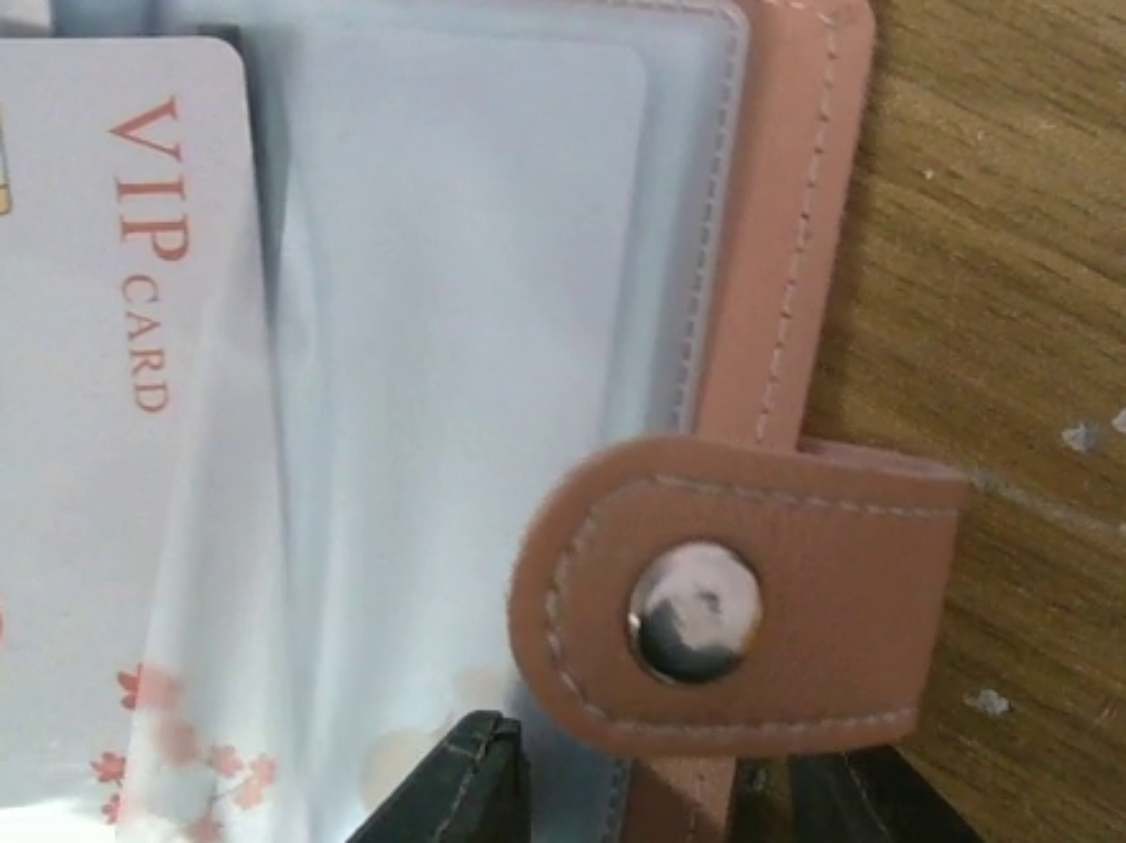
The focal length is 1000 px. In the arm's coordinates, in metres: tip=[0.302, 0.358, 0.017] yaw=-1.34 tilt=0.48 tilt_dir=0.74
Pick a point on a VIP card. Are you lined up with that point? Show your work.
VIP card: at (39, 397)
Where the gripper would land: (660, 766)
Offset right in the picture ≈ -0.059 m
Offset up in the picture ≈ 0.037 m
Picture right, in the arm's axes = (cos(yaw), sin(yaw)) = (cos(-1.34), sin(-1.34)) = (0.229, -0.973)
Picture up, in the arm's axes = (-sin(yaw), cos(yaw)) = (0.973, 0.229)
Move = offset right × picture right + offset up × picture up = -0.059 × (0.229, -0.973) + 0.037 × (0.973, 0.229) = (0.022, 0.066) m
Target = tip + move = (0.302, 0.358) + (0.022, 0.066) = (0.324, 0.424) m
Length of the move = √(0.022² + 0.066²) = 0.070 m
Lined up (within 0.02 m)? 0.070 ≥ 0.02, so no
